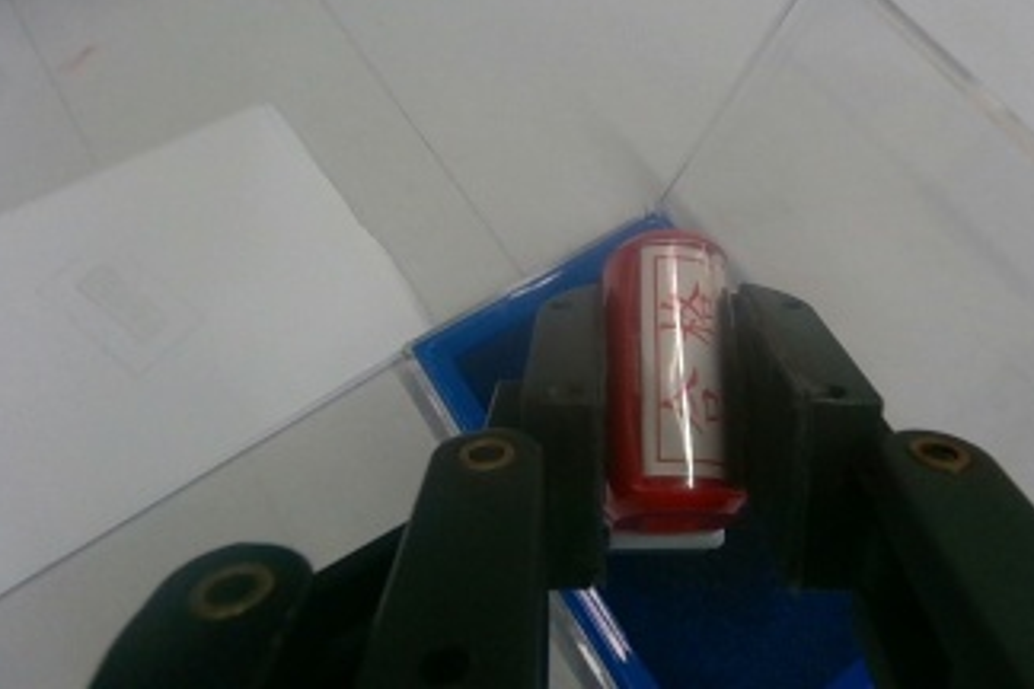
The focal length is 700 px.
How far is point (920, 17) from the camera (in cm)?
28.0
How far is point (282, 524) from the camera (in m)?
0.18
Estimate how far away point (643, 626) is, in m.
0.16
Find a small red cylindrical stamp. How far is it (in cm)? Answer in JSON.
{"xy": [671, 492], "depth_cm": 8.5}
